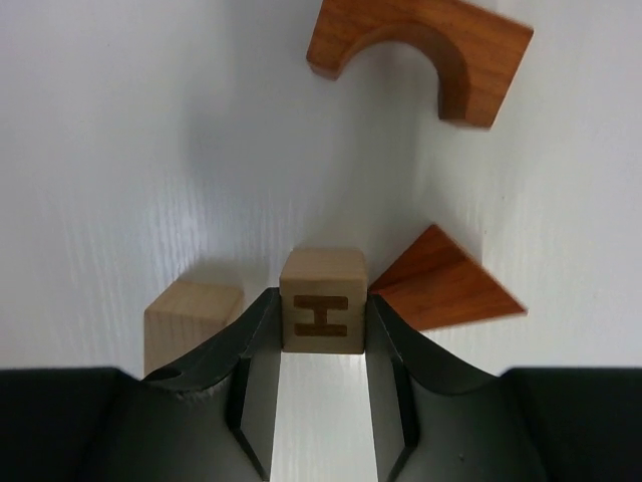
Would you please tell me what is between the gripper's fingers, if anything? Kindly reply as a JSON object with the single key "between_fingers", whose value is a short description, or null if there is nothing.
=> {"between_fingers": "light wooden cube with a dark letter on it"}
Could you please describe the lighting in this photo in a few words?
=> Dim, with soft shadows
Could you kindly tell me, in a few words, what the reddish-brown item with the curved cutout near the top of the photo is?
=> An arch-shaped toy block
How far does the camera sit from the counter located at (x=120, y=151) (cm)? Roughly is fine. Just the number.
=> 15
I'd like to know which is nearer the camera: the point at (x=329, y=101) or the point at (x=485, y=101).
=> point at (x=485, y=101)
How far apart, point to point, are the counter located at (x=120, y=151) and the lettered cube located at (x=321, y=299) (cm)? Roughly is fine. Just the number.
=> 10
